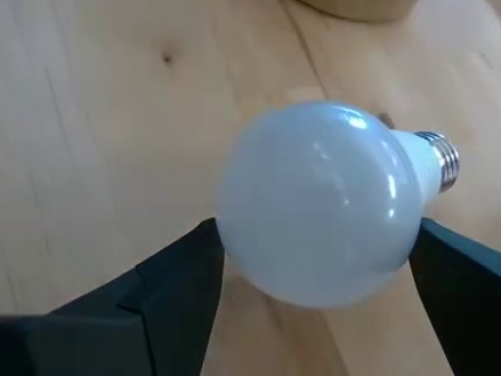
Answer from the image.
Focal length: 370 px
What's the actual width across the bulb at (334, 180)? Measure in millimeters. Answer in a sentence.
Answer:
It measures about 50 mm.
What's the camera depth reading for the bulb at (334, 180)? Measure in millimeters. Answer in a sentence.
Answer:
Its depth is about 86 mm.
